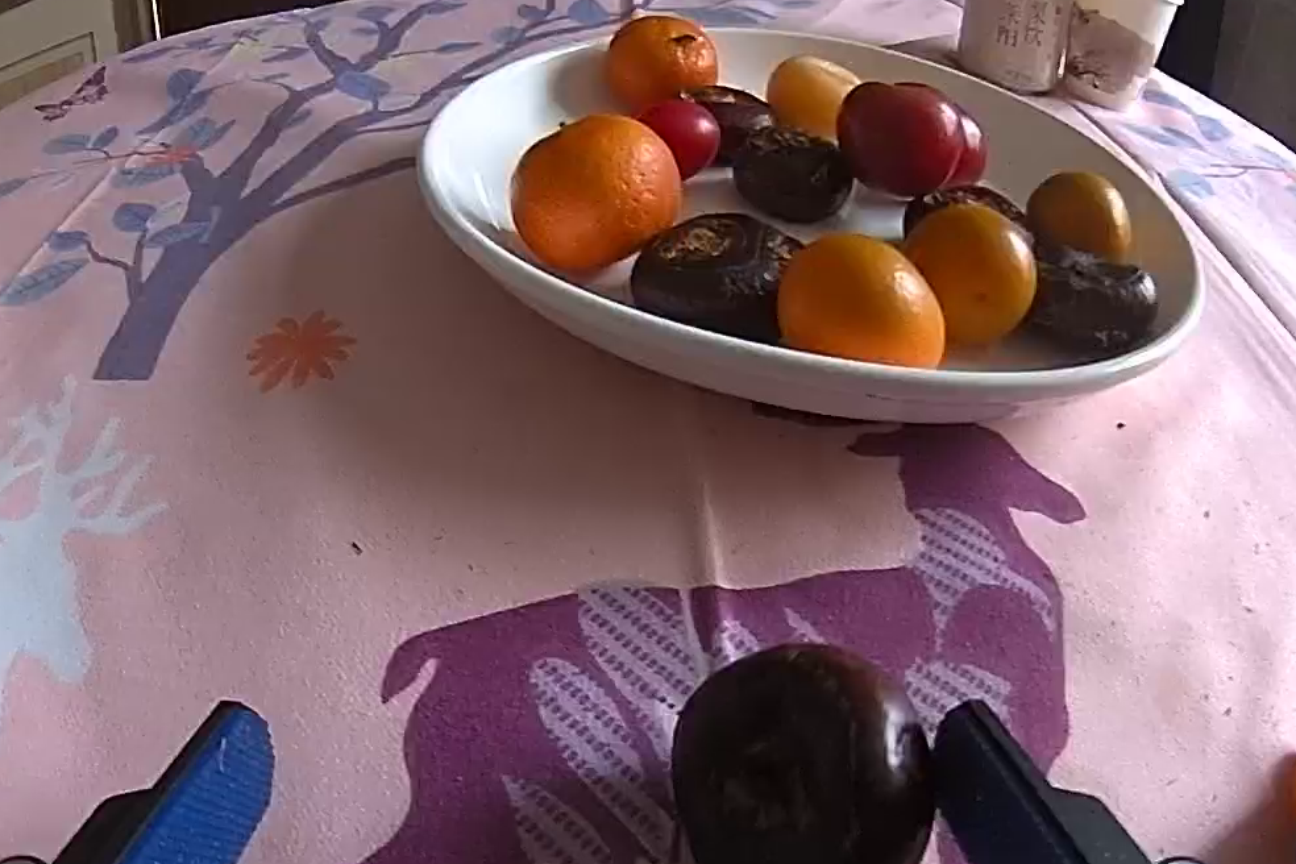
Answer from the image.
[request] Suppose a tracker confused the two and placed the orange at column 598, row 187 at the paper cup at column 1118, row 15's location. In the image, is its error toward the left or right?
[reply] Right.
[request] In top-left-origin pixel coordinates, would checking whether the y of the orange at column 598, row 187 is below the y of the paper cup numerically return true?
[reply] No.
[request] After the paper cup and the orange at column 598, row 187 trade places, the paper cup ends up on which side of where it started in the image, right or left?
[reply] Left.
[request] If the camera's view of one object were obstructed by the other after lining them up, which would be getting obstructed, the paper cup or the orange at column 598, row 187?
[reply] The paper cup.
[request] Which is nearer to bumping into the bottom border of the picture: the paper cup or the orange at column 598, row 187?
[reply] The orange.
